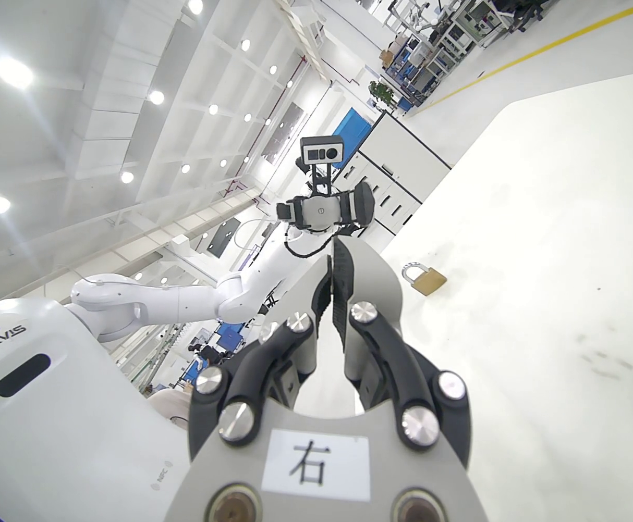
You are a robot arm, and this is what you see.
Between the padlock located at (425,278) and point (79,154), how much farther out is the latter?
Point (79,154) sits 255 centimetres further back.

Between point (508,65) and point (60,231), how much farther out is the latter?
Point (60,231) sits 69 centimetres further back.

Between point (565,148) and point (475,219), how much farther out is the latter?
Point (475,219) sits 10 centimetres further back.

Which of these two is further from the camera: point (222,13), point (524,90)?
Point (222,13) is further away.

how far is the padlock located at (425,278) from point (475,219) in real life
It's about 13 centimetres.

How long would a straight line from point (524,90) to point (565,148) be?
Roughly 270 centimetres.

